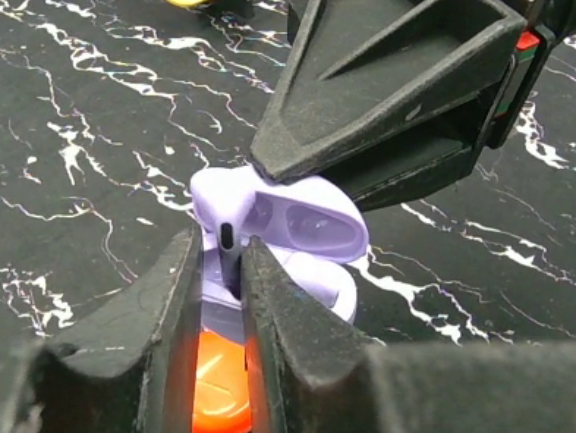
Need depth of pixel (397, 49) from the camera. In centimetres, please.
The camera is 17.1 centimeters from pixel (397, 49).

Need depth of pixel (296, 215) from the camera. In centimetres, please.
The camera is 15.2 centimeters from pixel (296, 215).

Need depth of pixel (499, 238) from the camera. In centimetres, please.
The camera is 34.2 centimeters from pixel (499, 238).

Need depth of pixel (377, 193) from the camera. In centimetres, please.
The camera is 18.3 centimeters from pixel (377, 193).

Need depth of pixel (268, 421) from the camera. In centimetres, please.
The camera is 6.9 centimeters from pixel (268, 421).

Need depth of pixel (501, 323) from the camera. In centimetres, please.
The camera is 30.8 centimeters from pixel (501, 323).

